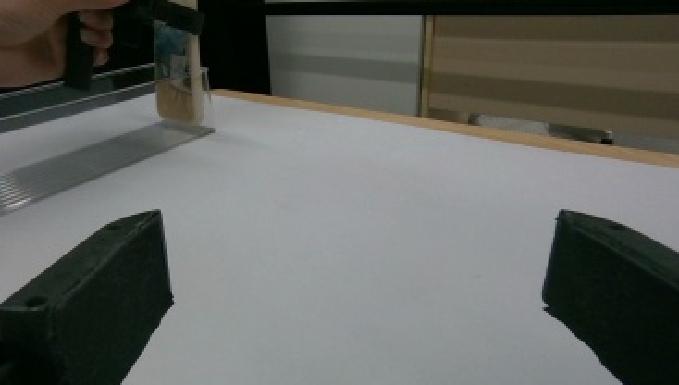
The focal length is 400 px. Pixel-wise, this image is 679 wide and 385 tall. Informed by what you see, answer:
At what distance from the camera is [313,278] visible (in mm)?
236

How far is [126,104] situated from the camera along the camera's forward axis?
1.239ft

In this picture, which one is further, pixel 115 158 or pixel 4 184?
pixel 115 158

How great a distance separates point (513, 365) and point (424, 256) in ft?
0.277

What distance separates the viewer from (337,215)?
29.8cm

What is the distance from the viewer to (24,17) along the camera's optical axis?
321 mm

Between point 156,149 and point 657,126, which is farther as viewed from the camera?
point 657,126

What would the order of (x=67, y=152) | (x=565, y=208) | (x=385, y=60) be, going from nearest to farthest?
(x=565, y=208) < (x=67, y=152) < (x=385, y=60)

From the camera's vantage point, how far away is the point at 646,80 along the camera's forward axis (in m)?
1.198

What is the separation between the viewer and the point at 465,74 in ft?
4.786

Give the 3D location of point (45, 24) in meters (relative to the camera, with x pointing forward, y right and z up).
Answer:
(0.331, -0.251, 0.143)

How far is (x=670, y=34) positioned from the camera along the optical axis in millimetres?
1123

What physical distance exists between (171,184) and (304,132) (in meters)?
0.167

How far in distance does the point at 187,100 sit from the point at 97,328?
397 millimetres

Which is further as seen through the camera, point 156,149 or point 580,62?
point 580,62

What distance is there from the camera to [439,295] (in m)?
0.222

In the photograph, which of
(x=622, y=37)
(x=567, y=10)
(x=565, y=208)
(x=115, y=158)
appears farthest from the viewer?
(x=622, y=37)

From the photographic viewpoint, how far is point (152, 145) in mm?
414

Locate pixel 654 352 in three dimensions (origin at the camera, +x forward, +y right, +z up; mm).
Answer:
(70, 53, -27)

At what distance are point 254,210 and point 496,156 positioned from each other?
0.231 m

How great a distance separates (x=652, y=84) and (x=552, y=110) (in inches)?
10.22

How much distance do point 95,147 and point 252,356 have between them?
0.285m

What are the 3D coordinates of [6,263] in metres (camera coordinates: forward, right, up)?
(0.253, -0.221, -0.047)
